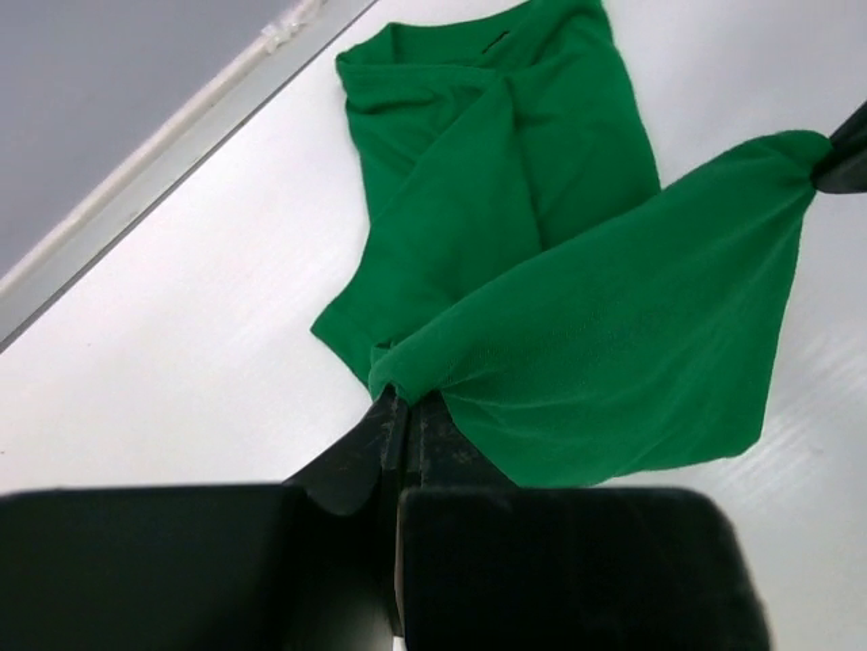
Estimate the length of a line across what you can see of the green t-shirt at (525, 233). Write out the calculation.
True size ≈ 21.2 cm
Opposite edges: (368, 195), (786, 298)
Size in the image = √((786 - 368)² + (298 - 195)²) = 431 px
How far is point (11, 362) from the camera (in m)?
0.332
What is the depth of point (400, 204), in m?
0.293
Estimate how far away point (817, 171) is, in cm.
16.5
